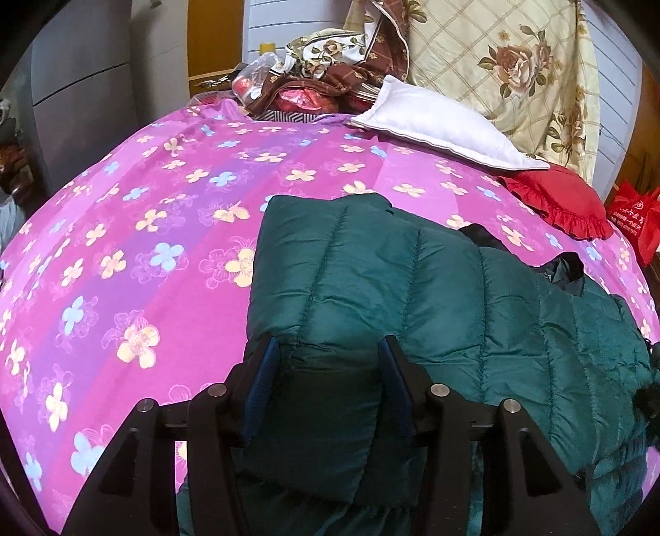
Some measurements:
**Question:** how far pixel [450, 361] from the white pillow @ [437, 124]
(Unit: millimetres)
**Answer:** 494

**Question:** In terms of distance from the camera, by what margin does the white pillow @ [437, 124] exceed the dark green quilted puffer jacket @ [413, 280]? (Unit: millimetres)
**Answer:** 284

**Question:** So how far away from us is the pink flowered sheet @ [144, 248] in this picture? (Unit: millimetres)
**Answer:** 204

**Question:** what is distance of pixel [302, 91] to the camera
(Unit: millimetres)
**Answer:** 558

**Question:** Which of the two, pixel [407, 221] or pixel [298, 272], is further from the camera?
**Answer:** pixel [407, 221]

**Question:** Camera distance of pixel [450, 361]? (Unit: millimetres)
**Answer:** 102

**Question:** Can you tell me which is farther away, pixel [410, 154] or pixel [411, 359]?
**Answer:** pixel [410, 154]

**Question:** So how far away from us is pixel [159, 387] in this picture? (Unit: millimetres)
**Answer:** 123

